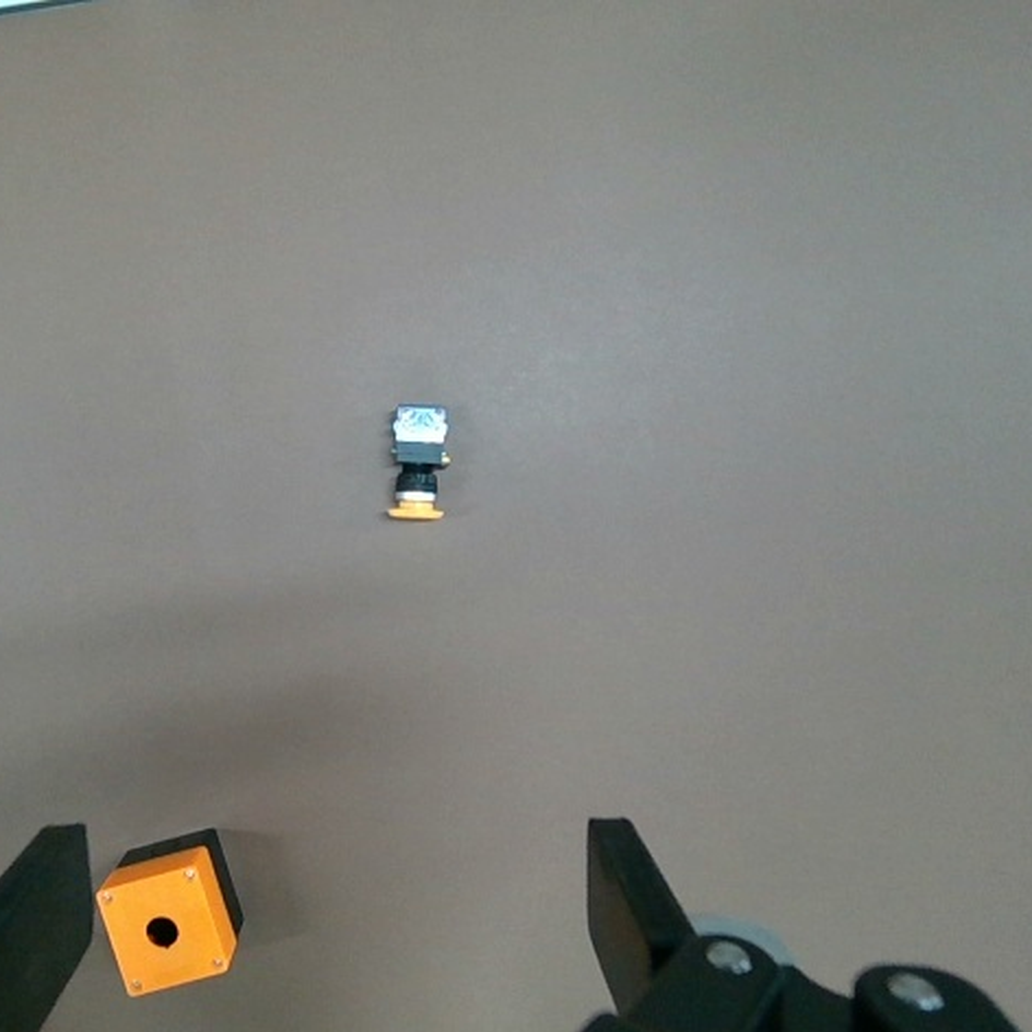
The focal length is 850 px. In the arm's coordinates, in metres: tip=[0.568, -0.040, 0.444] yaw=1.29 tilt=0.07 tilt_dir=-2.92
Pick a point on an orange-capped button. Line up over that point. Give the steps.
Orange-capped button: at (416, 464)
Going straight down, the gripper lands at: (395, 578)
Error right in the picture ≈ 0.016 m
Error up in the picture ≈ 0.081 m
Picture right, in the arm's axes = (cos(yaw), sin(yaw)) = (cos(1.29), sin(1.29)) = (0.277, 0.961)
Picture up, in the arm's axes = (-sin(yaw), cos(yaw)) = (-0.961, 0.277)
Move = error right × picture right + error up × picture up = 0.016 × (0.277, 0.961) + 0.081 × (-0.961, 0.277) = (-0.073, 0.038) m
Target = tip + move = (0.568, -0.040) + (-0.073, 0.038) = (0.495, -0.002) m
Length of the move = √((-0.073)² + 0.038²) = 0.082 m
Lined up before the move (within 0.02 m)? 0.082 ≥ 0.02, so no
